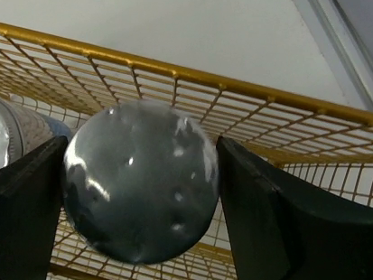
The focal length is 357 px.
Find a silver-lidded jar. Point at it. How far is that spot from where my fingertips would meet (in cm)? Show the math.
Where the fingertips would meet: at (140, 144), depth ~ 14.9 cm
Silver-lidded jar: at (139, 164), depth ~ 11.1 cm
Ahead = object depth - fingertip depth = 11.1 - 14.9 = -3.8 cm
Right of the fingertips ~ 0.0 cm
Down from the fingertips ~ 0.1 cm
Straight-line distance = sqrt(ahead**2 + right**2 + down**2) = sqrt((-3.8)**2 + 0.0**2 + 0.1**2) = 3.8 cm
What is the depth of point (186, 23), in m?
0.348
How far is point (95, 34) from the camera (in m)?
0.355
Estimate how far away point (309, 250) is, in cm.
6.4
